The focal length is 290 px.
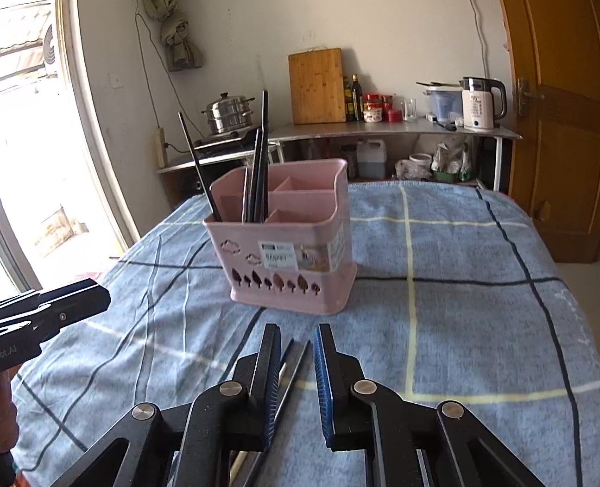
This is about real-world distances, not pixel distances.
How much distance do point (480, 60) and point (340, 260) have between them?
5.225 feet

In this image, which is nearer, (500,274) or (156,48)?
(500,274)

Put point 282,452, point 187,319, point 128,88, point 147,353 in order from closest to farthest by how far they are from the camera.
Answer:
point 282,452 → point 147,353 → point 187,319 → point 128,88

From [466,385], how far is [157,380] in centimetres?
29.4

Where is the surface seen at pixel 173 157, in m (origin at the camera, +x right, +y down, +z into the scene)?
(-0.746, -0.526, 1.534)

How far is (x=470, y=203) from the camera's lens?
1.471 ft

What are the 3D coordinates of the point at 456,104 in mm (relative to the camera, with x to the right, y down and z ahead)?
(739, -668, 1088)

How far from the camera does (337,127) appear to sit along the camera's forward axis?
1.29 m

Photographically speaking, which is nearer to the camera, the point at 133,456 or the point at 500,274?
the point at 133,456

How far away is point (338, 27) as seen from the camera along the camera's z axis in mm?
1227

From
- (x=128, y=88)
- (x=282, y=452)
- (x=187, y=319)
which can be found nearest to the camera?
(x=282, y=452)

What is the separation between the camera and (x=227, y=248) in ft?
0.99

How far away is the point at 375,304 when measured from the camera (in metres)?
0.29

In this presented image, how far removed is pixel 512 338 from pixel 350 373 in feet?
0.74

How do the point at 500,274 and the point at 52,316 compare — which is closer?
the point at 52,316

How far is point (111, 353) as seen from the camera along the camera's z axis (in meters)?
0.28

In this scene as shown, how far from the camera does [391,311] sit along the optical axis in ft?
0.91

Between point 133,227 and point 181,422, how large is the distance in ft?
5.09

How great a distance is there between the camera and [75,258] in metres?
2.34

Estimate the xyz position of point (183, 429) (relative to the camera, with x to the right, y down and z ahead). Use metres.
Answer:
(-0.032, 0.051, 0.061)

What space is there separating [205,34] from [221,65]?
266 mm

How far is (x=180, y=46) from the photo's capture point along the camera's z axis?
136.0 cm

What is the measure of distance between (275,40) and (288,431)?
5.811 ft
